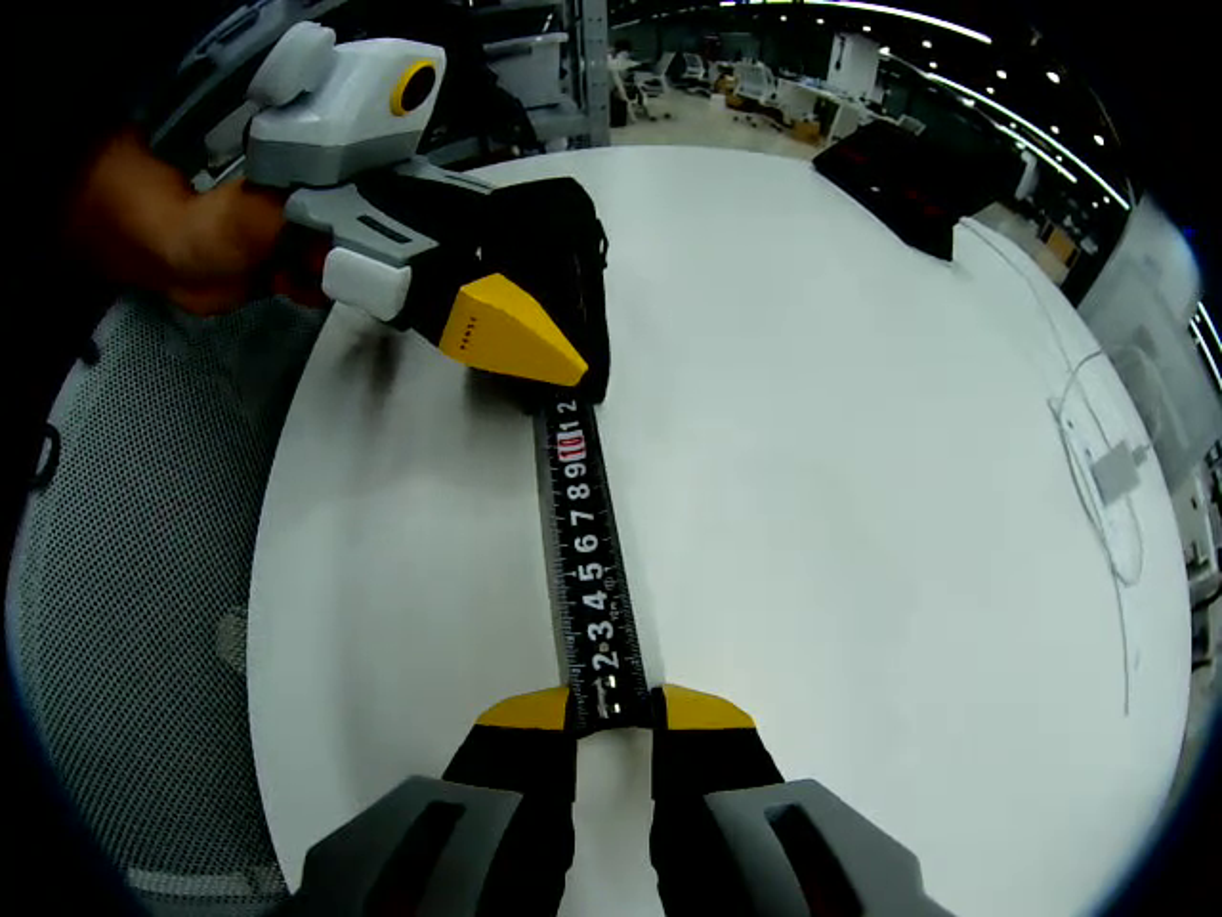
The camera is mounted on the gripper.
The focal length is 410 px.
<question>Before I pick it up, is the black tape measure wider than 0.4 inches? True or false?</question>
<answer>True</answer>
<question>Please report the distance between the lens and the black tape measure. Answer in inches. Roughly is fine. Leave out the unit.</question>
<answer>4</answer>
